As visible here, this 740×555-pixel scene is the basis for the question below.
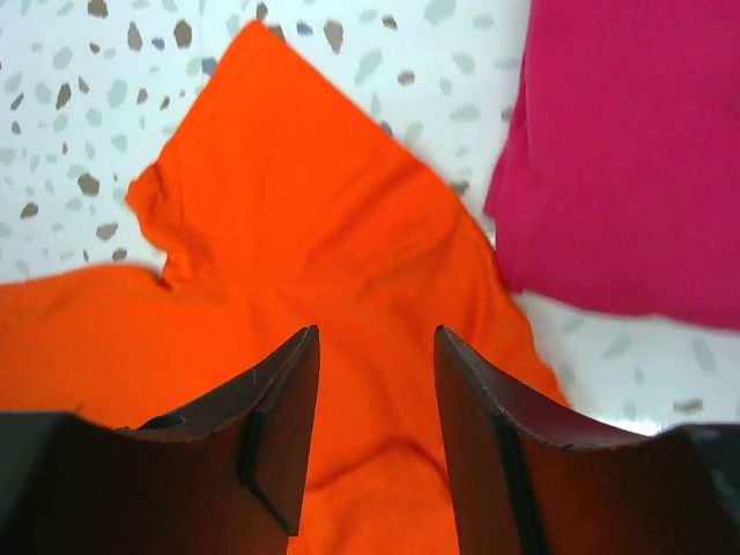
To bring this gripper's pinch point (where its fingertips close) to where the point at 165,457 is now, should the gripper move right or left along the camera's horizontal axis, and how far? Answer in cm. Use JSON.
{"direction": "left", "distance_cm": 2.0}

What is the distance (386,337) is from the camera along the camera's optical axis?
0.903 ft

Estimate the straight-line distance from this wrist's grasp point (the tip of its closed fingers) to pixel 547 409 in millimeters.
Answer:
75

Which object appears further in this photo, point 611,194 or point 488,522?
point 611,194

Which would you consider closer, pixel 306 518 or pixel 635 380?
pixel 635 380

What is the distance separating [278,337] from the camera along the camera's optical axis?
293 millimetres

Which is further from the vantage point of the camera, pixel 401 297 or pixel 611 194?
pixel 401 297

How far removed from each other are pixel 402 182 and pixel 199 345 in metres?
0.18

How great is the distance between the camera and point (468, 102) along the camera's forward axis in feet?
0.85

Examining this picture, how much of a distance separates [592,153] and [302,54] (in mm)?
185

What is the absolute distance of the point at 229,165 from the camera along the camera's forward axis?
0.982 feet

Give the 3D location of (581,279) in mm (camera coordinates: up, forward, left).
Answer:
(3, 217, -97)

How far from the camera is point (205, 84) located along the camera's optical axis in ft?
1.00

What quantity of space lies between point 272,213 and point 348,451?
158 millimetres

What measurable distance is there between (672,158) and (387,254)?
14.9 centimetres

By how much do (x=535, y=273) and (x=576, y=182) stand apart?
0.157 feet

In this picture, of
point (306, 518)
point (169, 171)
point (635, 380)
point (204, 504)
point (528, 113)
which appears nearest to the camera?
point (204, 504)

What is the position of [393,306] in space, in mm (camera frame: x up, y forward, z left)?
(-13, 273, -9)

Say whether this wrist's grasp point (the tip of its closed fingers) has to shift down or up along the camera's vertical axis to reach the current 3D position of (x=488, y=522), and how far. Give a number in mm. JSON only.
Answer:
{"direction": "down", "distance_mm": 22}

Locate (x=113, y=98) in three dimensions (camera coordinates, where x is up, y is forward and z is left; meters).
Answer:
(0.134, 0.324, 0.191)

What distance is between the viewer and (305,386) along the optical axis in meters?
0.12

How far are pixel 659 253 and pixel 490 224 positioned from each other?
0.289 ft

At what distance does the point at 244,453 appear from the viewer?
2.72 inches

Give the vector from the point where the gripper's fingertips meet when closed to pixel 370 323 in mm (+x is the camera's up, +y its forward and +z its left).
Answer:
(-5, 128, 4)

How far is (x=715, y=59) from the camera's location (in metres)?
0.19

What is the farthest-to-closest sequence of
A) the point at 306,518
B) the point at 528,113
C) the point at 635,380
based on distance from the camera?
the point at 306,518 > the point at 635,380 > the point at 528,113

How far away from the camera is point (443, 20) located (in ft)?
0.86
